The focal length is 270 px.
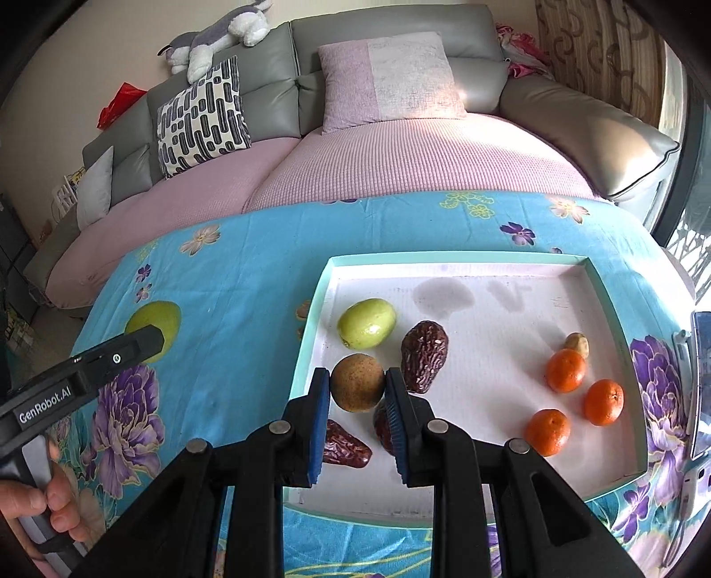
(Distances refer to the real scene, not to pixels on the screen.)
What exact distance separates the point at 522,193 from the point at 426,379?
1.133 ft

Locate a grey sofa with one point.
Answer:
(400,21)

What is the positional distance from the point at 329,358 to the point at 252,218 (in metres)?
0.300

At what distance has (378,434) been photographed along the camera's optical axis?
172 millimetres

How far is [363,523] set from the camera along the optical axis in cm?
13.1

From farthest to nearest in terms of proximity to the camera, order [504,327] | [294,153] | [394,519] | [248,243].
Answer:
[294,153]
[248,243]
[504,327]
[394,519]

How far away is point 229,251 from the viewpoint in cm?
37.7

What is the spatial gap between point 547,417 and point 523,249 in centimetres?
20.7

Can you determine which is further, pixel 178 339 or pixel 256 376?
pixel 178 339

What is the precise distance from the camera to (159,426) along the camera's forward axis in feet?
0.719

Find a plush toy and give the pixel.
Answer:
[213, 40]

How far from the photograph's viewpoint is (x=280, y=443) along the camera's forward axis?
7.2 cm

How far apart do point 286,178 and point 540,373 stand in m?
0.538

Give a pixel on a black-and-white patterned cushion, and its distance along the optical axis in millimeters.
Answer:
[201, 119], 654 millimeters

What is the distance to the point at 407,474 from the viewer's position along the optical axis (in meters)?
0.066

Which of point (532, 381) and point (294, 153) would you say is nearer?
point (532, 381)

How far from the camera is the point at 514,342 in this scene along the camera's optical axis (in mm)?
212

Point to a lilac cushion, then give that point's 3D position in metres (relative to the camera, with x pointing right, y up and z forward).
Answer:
(387, 76), at (0.091, 0.629, 0.546)

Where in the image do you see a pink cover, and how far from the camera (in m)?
[400,159], 0.446 m

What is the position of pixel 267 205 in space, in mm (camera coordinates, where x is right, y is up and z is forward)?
(-170, 196, 490)

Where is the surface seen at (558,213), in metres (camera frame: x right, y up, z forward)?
(0.303, 0.137, 0.302)

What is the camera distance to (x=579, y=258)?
0.218m
